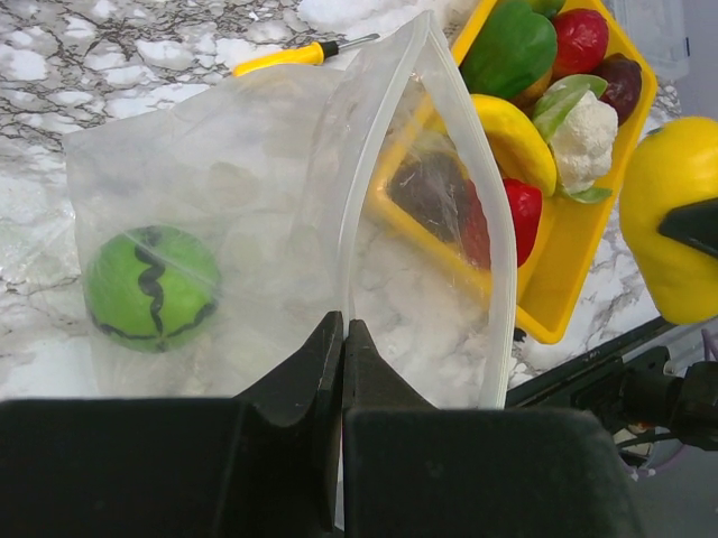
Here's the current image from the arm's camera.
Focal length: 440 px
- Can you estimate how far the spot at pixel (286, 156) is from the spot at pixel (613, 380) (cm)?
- approx. 47.9 cm
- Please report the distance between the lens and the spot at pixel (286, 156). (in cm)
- approx. 37.3 cm
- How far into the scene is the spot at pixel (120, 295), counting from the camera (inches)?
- approx. 11.8 in
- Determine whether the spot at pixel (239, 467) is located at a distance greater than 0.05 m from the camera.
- nope
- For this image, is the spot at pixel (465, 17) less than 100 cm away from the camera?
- yep
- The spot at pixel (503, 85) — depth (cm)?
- approx. 41.8 cm
